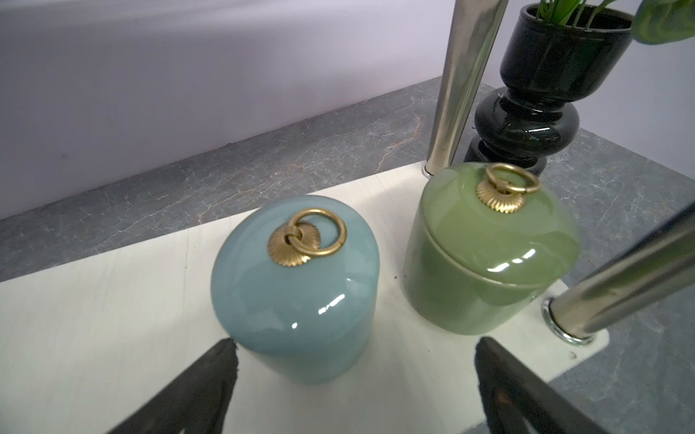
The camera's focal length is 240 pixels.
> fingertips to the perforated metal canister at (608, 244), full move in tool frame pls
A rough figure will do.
not found
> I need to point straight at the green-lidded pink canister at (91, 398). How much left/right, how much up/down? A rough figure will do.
not found
> sideways move needed to align with the blue-grey canister at (294, 296)? A rough figure will do.
2 centimeters left
> Fingertips to the green canister at (485, 259): how far? A rough figure will do.
7 centimeters
